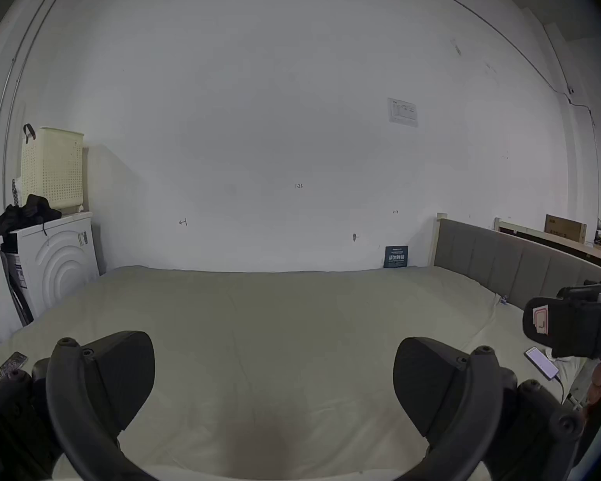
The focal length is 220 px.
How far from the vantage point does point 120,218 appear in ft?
3.399

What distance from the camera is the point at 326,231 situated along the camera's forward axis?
1.259 meters

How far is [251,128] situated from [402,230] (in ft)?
3.599

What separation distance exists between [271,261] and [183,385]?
88.4cm

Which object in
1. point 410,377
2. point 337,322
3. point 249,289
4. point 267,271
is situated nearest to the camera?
point 410,377

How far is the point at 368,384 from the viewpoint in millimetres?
450

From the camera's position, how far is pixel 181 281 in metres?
0.974

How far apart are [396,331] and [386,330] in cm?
3.4

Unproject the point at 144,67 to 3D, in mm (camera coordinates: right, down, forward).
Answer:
(-925, -1073, 834)

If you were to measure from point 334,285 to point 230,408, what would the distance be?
768 millimetres

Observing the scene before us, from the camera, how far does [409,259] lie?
139.4cm

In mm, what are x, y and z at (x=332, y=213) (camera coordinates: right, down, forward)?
(184, -150, 1241)

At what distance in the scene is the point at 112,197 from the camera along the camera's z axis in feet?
3.271

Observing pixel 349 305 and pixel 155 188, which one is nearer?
pixel 349 305

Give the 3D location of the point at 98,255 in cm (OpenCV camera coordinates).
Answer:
(-133.5, 11.0, 104.9)

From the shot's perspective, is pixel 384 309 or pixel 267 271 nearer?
pixel 384 309

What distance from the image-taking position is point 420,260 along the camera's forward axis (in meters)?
1.414

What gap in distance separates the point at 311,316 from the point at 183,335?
43.9 centimetres

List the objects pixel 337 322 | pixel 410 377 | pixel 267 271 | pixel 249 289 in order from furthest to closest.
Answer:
pixel 267 271, pixel 249 289, pixel 337 322, pixel 410 377

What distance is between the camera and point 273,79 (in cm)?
101.3

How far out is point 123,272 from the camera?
978 mm

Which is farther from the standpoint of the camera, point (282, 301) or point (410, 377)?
point (282, 301)

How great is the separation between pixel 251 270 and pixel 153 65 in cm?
143.0
